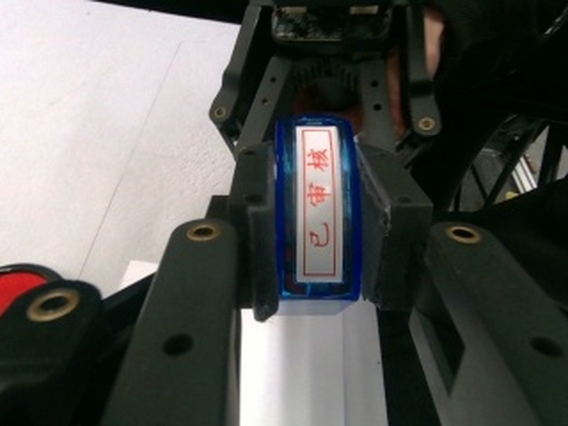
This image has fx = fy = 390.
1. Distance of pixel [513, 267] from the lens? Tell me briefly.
It's 6.9cm away.
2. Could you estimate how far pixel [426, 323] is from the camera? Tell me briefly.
Close to 8.3cm.
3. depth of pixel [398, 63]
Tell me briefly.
16.5cm.
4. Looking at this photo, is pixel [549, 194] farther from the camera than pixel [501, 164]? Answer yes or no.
No
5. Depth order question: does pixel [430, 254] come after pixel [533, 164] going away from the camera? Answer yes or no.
No
